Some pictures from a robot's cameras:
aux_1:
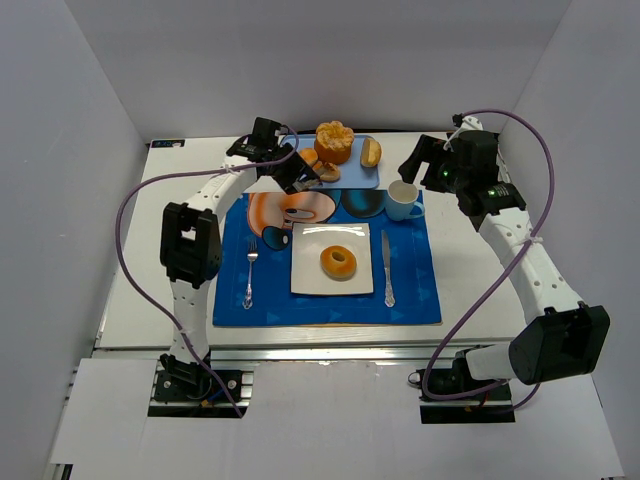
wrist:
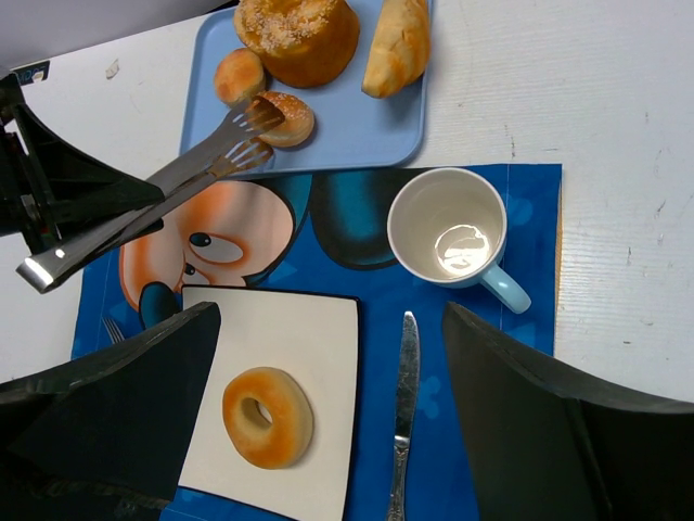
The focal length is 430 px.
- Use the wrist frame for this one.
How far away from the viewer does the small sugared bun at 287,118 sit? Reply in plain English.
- Looking through the camera, the small sugared bun at 287,118 is about 44.0 cm away.
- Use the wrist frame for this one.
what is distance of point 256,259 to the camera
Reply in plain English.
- The camera sees point 256,259 at a depth of 46.9 cm.
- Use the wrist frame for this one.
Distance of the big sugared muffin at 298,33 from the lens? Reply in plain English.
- The camera is separated from the big sugared muffin at 298,33 by 39.8 cm.
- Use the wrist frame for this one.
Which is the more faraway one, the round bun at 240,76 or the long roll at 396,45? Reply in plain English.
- Of the round bun at 240,76 and the long roll at 396,45, the camera is farther from the round bun.
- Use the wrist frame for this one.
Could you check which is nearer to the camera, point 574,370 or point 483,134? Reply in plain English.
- In the comparison between point 574,370 and point 483,134, the closer to the camera is point 574,370.
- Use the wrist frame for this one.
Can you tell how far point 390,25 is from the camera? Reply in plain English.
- The image puts point 390,25 at a depth of 36.5 cm.
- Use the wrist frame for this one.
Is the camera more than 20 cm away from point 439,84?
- Yep
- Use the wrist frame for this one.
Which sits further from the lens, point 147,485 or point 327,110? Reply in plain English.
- When point 327,110 and point 147,485 are compared by camera distance, the farther is point 327,110.
